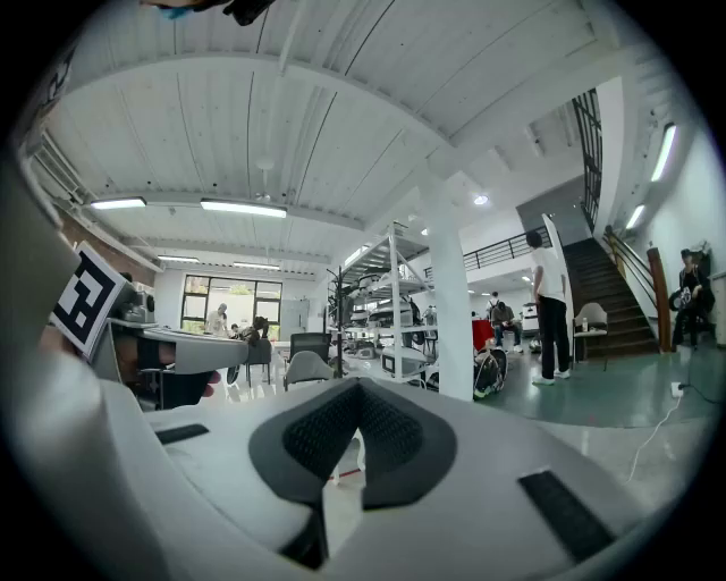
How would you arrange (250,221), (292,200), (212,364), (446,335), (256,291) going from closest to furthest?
(212,364), (446,335), (292,200), (250,221), (256,291)

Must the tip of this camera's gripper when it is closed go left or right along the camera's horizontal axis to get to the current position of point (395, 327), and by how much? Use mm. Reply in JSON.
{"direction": "right", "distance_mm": 255}

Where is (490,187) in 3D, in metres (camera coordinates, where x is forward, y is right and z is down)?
(4.509, 4.377, -3.455)

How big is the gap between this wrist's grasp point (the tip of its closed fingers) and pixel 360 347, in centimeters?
200.4

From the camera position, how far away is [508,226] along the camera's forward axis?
459.8 centimetres

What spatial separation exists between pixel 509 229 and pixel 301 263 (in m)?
6.817

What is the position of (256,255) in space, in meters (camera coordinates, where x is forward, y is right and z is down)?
(3.491, -2.379, -0.756)

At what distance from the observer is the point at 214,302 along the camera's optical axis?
4004mm

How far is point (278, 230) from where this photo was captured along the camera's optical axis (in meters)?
2.915

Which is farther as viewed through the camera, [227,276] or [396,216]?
[227,276]

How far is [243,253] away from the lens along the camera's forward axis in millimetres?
3359

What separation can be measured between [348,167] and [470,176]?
463.3 cm

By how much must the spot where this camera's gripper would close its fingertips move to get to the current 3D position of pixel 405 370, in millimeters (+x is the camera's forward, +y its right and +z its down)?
(1163, 355, 597)

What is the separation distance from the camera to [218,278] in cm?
411.1

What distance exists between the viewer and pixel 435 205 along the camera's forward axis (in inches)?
58.38

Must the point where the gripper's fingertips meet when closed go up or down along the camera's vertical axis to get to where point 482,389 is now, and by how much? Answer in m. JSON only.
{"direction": "down", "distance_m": 0.802}

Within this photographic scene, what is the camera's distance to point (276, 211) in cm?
190.3

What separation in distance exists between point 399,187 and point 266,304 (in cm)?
445.0

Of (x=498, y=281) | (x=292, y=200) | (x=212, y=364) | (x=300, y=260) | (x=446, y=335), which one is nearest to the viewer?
(x=212, y=364)

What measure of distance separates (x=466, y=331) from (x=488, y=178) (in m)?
5.696

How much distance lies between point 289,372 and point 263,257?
10.259 feet

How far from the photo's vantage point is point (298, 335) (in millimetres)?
1708

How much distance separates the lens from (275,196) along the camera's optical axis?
2039 millimetres

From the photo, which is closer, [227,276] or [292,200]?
[292,200]

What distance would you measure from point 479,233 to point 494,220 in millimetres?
715

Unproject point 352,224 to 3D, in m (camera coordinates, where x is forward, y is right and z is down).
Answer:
(2.649, -0.157, -1.048)

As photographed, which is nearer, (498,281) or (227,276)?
(227,276)
